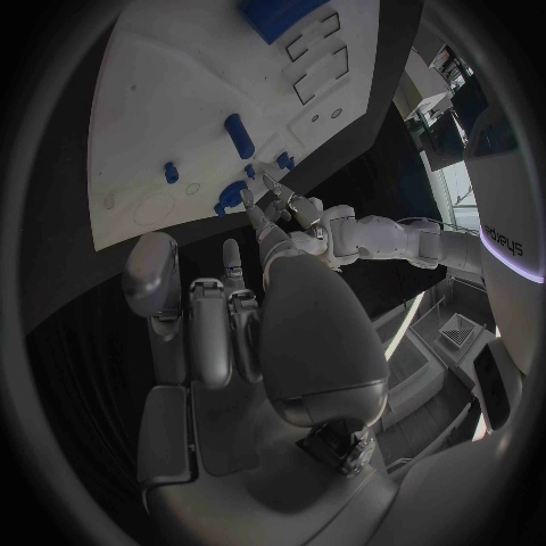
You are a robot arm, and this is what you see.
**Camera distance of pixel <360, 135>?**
Around 355 mm.

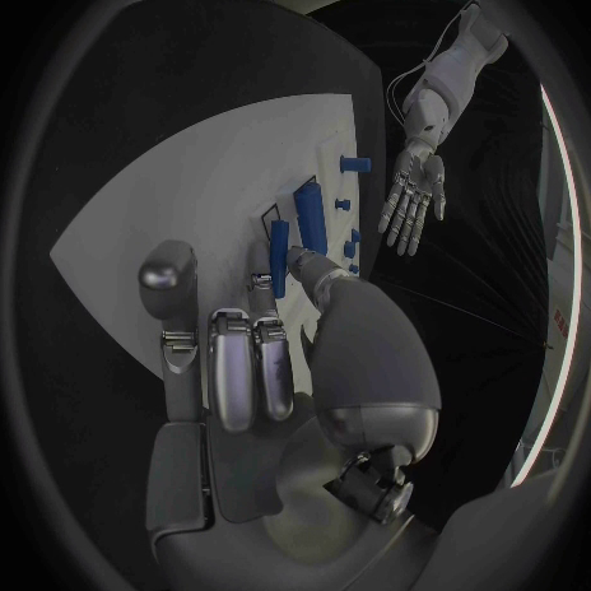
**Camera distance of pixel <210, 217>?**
Around 119 mm.

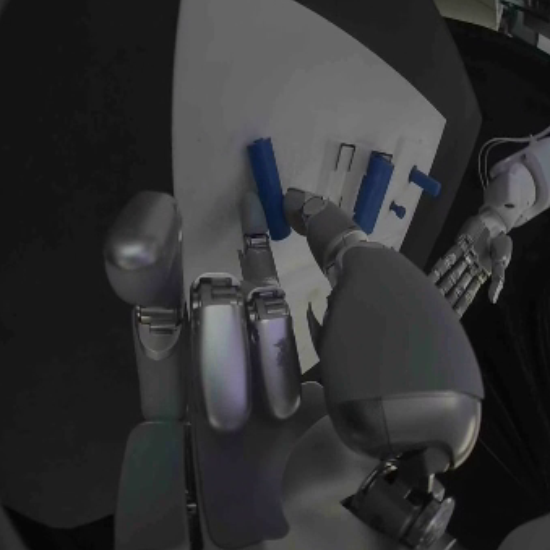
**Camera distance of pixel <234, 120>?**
Around 112 mm.

